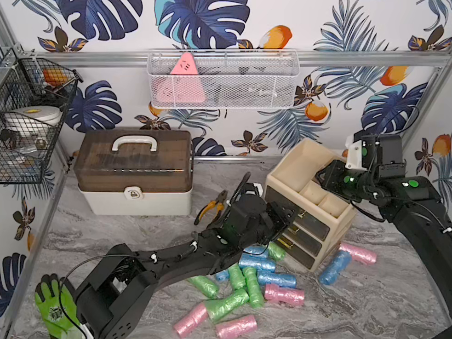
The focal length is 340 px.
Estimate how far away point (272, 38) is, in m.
0.933
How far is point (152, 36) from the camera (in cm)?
92.7
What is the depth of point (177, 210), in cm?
108.0
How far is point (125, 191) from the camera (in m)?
0.955
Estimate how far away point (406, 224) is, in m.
0.541
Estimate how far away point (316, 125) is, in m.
1.179
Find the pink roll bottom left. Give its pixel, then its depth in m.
(200, 312), 0.874 m
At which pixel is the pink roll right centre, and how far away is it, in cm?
(292, 297), 88.7 cm
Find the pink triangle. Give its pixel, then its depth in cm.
(184, 88), 91.0 cm
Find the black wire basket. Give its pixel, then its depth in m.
(13, 128), 0.821 m
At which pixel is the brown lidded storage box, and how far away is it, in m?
(115, 175), 0.975 m
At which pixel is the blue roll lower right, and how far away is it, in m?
(264, 278), 0.918 m
